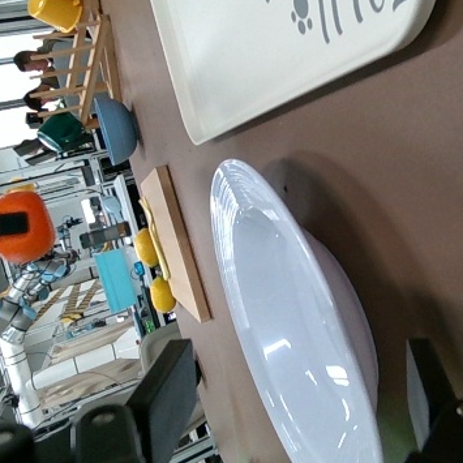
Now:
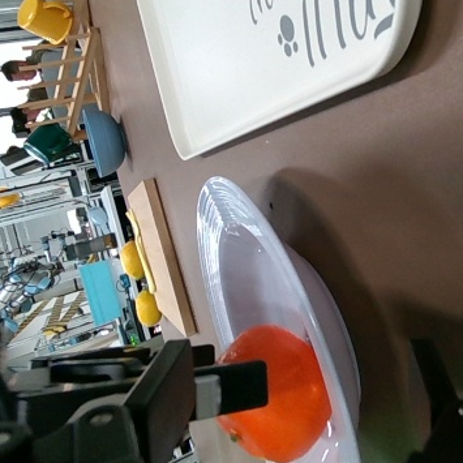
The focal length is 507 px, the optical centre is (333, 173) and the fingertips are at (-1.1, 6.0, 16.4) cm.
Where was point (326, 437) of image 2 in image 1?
[344, 421]
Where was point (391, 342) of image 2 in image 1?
[412, 328]
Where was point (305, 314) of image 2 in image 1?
[323, 299]
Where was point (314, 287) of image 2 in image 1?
[332, 271]
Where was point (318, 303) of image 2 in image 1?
[336, 287]
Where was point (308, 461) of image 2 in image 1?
[325, 444]
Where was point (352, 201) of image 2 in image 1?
[370, 182]
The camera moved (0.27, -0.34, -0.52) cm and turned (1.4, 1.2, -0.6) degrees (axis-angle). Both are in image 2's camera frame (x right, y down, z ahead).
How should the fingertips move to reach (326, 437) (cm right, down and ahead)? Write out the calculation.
Same point in image 1: (344, 421)
Lens distortion: small
Without the rotation = (344, 421) rotated by (-1.4, -1.2, 0.6) degrees = (331, 437)
Disparity in x = 331 - 326 = 5 px, too small to triangulate
Estimated depth ≈ 28.7 cm
Right of the camera ≈ -0.4 cm
Down from the camera ≈ 15.1 cm
From the fingertips = (right, down, depth) - fingertips = (-0.4, 15.1, 28.7) - (-1.1, 6.0, 16.4) = (0.7, 9.1, 12.3) cm
Between the fingers? no
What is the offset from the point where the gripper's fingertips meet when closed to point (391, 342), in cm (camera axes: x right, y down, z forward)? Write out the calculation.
Same point in image 1: (412, 328)
Lens distortion: small
Without the rotation = (412, 328) rotated by (-1.4, -1.2, 0.6) degrees = (400, 342)
Disparity in x = 400 - 391 = 9 px, too small to triangulate
Estimated depth ≈ 22.9 cm
Right of the camera = (x - centre x) × depth / focal length = (391 - 333) × 22.9 / 507 = 2.6 cm
Down from the camera = (y - centre y) × depth / focal length = (342 - 173) × 22.9 / 507 = 7.6 cm
From the fingertips = (right, down, depth) - fingertips = (2.6, 7.6, 22.9) - (-1.1, 6.0, 16.4) = (3.7, 1.6, 6.5) cm
Between the fingers? no
